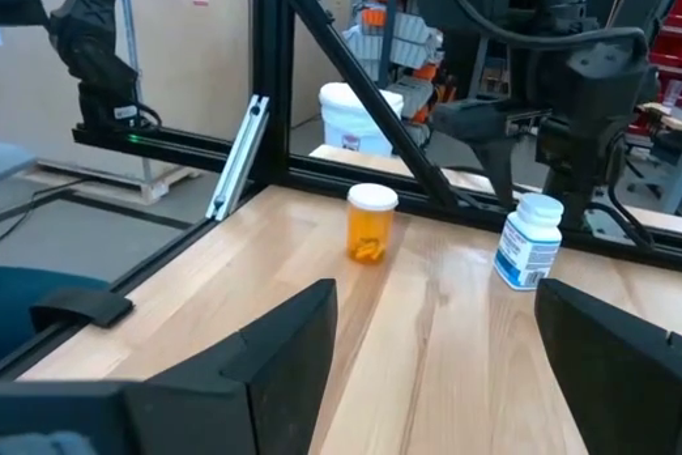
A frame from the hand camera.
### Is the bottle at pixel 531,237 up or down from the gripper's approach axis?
Down

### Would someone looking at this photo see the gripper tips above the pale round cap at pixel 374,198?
No

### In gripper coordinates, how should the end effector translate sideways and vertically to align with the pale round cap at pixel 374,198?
Left by 30 mm, down by 58 mm

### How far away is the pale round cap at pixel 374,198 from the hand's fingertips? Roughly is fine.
277 mm

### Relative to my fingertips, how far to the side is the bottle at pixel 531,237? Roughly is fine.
Right by 110 mm

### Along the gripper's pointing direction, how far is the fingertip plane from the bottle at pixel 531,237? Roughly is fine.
251 mm

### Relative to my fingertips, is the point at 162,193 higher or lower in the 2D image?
Higher

